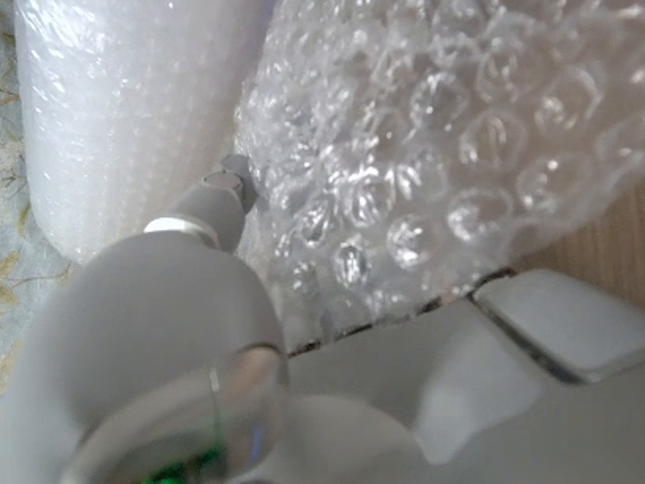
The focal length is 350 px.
nearer the camera? pixel (x=612, y=290) or pixel (x=0, y=107) pixel (x=612, y=290)
Identify whichever of pixel (x=10, y=322) and pixel (x=617, y=279) lies farther from the camera. pixel (x=10, y=322)
Camera-to-pixel (x=623, y=265) range, in cm? No need to be exact. Just the number. 13
Check: pixel (x=14, y=193) nearer than 20 cm to camera? True or false? false
distance from pixel (x=0, y=107) to pixel (x=612, y=290), in cm? No need to be exact. Just the number. 66
Could you estimate how far pixel (x=581, y=265) is from the camera, in cm? No need to be exact. Just the number. 14
